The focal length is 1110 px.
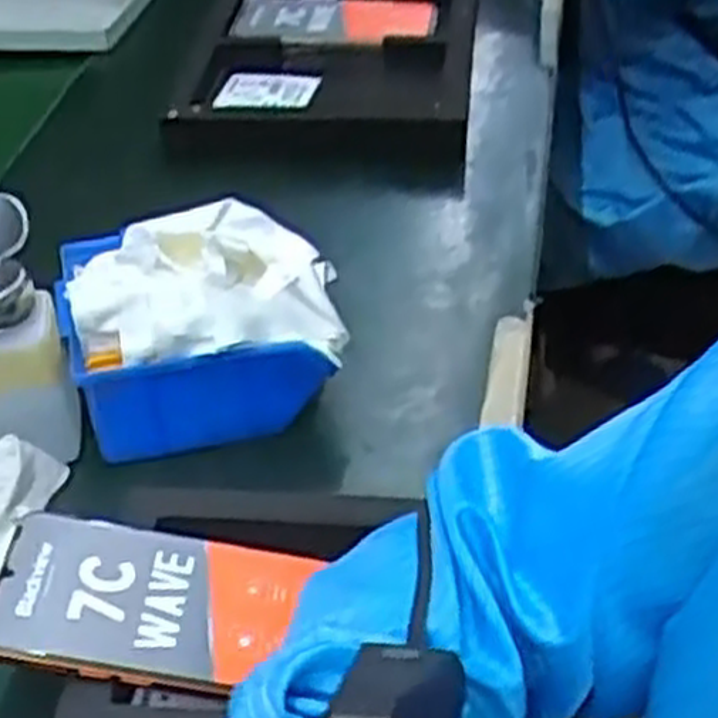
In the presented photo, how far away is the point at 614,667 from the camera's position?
35.6 centimetres

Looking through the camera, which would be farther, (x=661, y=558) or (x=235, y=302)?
(x=235, y=302)

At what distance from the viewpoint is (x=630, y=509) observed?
338 mm

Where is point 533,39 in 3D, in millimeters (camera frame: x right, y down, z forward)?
(136, -249, 902)

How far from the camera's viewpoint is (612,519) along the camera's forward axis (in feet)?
1.129

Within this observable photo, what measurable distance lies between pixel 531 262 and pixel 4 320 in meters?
0.322

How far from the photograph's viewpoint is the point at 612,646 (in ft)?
1.145

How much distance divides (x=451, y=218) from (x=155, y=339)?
27.1cm

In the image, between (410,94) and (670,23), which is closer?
(410,94)

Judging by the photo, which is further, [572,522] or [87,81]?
[87,81]

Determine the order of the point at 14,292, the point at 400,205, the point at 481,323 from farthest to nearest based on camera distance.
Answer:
the point at 400,205, the point at 481,323, the point at 14,292

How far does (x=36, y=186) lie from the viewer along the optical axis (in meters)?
0.885

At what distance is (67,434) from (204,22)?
0.437 m

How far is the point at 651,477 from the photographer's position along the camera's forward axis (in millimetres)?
333

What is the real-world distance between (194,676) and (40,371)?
17.9 cm

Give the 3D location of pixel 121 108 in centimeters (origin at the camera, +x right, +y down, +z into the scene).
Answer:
(-19.5, -20.4, 91.5)

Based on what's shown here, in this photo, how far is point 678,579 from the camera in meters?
0.324

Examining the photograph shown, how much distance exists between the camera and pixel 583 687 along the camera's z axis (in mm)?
364

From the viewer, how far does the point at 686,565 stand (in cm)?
32.2

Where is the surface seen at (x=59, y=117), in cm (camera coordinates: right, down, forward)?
(-23.2, -18.6, 86.3)

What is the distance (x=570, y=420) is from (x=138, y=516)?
0.972m

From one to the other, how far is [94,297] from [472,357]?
222 mm

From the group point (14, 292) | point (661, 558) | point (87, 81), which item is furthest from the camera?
point (87, 81)
